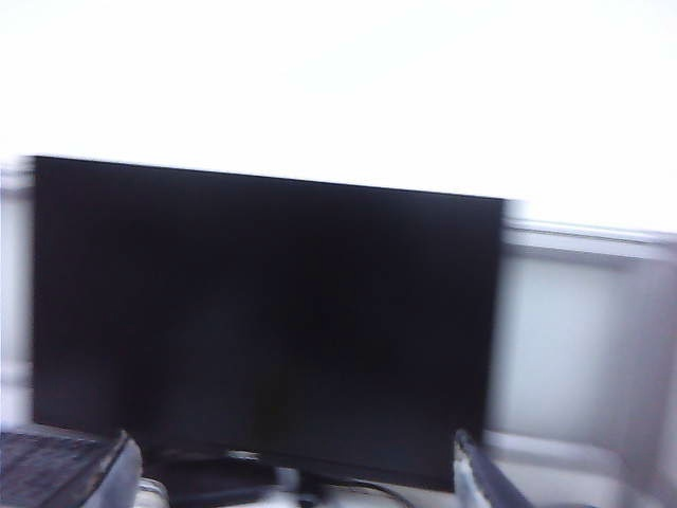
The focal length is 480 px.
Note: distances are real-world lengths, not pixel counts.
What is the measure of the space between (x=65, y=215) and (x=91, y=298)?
0.097 metres

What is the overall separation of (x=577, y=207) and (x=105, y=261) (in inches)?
22.18

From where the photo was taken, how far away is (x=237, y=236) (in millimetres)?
510

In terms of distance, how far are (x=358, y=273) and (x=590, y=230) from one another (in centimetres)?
31.7

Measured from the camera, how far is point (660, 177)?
1.945 ft

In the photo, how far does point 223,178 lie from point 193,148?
0.157 meters

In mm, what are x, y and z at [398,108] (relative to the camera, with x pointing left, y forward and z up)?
(-68, 606, 181)

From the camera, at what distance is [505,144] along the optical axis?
23.70 inches

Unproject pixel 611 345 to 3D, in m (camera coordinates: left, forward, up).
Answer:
(-0.347, 0.628, -0.121)

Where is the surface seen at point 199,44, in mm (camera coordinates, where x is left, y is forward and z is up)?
(185, 615, 264)

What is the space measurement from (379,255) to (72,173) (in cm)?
34.7

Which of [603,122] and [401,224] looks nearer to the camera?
[401,224]

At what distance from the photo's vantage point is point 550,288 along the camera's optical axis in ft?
2.065

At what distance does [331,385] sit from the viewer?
518 mm

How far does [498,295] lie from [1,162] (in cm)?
66.2

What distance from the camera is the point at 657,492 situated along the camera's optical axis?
560 millimetres

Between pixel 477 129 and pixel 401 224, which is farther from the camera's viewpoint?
pixel 477 129

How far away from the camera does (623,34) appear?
58.2 centimetres

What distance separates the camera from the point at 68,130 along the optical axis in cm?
64.0

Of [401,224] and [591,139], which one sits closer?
[401,224]

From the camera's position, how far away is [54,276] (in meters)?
0.547
